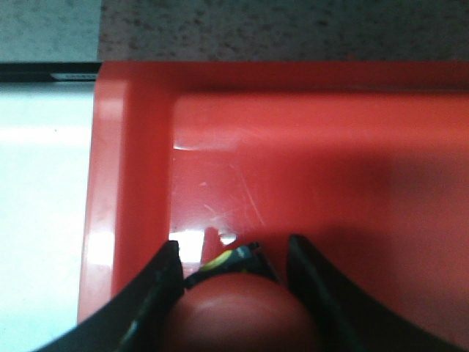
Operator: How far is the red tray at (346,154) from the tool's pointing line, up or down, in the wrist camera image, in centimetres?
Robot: 2.0 centimeters up.
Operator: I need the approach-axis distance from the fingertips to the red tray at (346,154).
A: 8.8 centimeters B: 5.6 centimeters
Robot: B
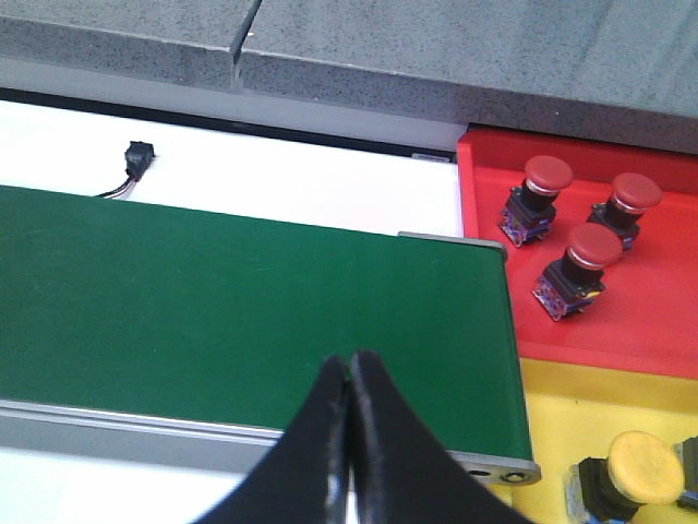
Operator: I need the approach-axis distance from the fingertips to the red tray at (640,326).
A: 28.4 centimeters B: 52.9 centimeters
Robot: A
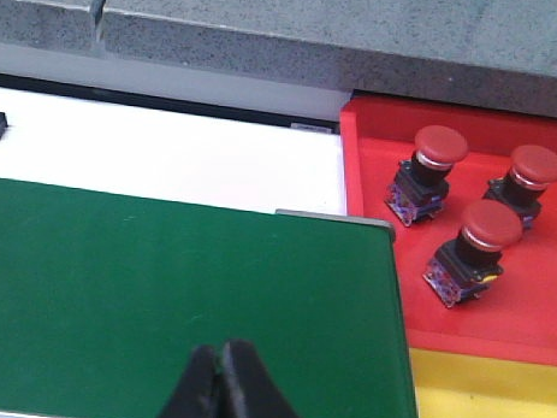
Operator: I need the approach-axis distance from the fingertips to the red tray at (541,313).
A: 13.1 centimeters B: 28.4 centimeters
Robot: B
